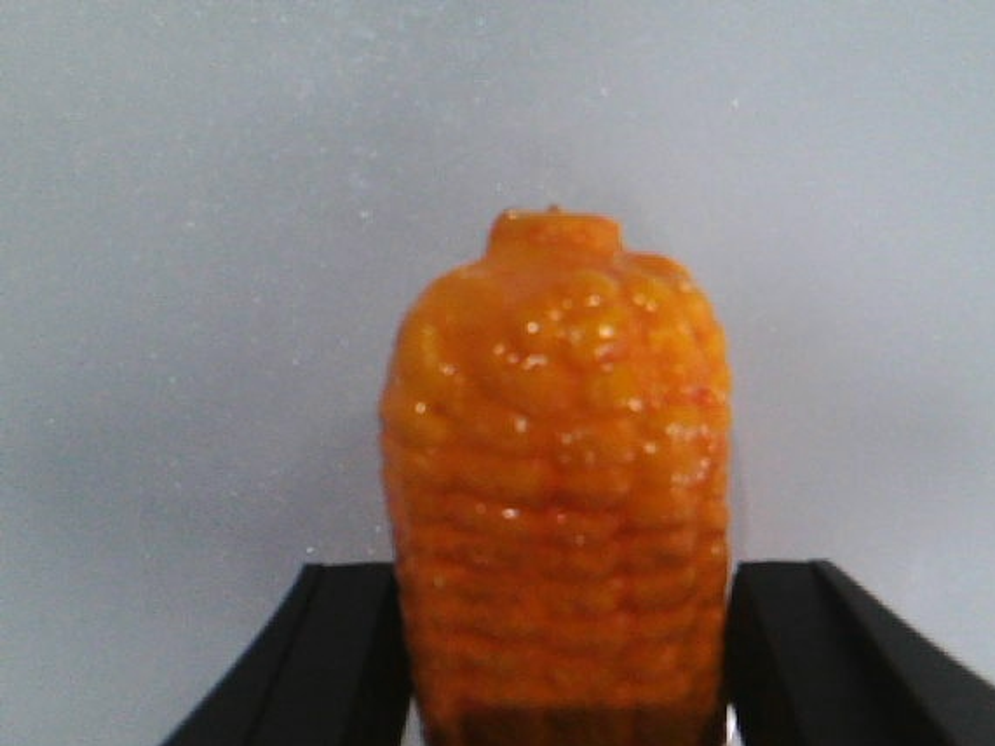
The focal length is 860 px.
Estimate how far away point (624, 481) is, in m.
0.094
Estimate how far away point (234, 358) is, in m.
0.141
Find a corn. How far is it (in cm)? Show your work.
Pixel: (555, 400)
Opposite edges: (392, 522), (725, 522)
Apparent span = 725 - 392 = 333 px
Physical span ~ 3.9 cm
Distance from the camera = focal length * physical span / apparent span = 860 * 3.9 / 333 = 10.1 cm
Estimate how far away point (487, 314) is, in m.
0.096
